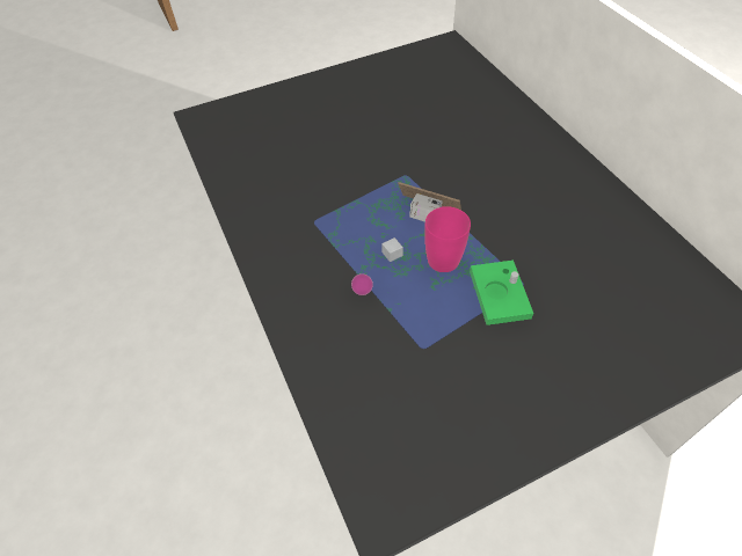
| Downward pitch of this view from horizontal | 53° |
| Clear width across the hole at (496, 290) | 4.5 centimeters |
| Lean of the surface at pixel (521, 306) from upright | 90° |
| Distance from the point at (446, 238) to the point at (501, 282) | 14.9 centimeters |
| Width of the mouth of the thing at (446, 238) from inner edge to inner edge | 8.4 centimeters |
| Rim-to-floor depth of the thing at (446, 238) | 10.7 centimeters |
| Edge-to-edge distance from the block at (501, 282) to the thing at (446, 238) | 2.4 centimeters |
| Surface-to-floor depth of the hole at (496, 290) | 0.9 centimeters |
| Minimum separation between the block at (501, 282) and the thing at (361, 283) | 20.4 centimeters |
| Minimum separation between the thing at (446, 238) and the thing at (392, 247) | 4.8 centimeters |
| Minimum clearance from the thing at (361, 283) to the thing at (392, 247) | 7.1 centimeters |
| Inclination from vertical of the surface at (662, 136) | 0° |
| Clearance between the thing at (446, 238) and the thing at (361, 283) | 12.6 centimeters |
